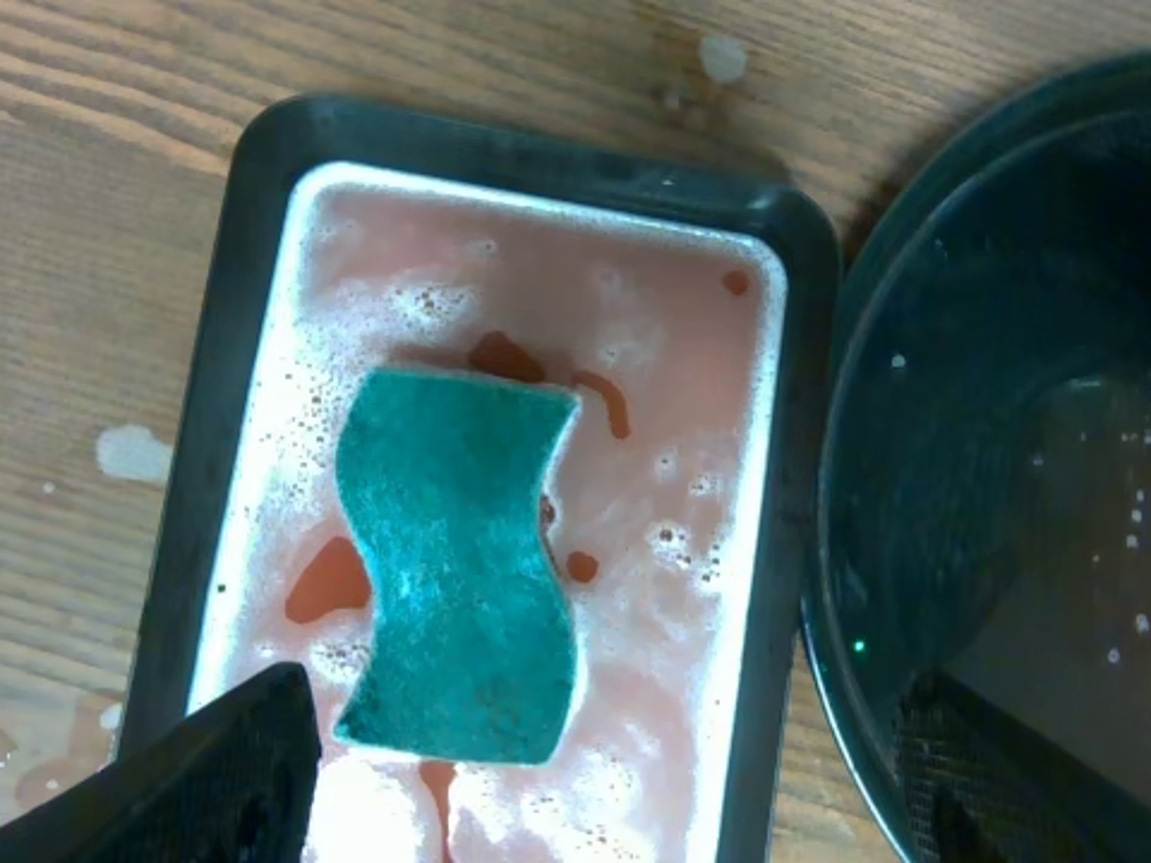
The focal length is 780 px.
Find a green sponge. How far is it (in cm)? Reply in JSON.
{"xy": [449, 439], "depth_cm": 23.6}
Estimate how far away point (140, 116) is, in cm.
26.2
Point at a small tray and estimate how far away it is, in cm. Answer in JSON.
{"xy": [370, 171], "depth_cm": 26.0}
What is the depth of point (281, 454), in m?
0.25
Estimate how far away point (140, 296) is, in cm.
25.7
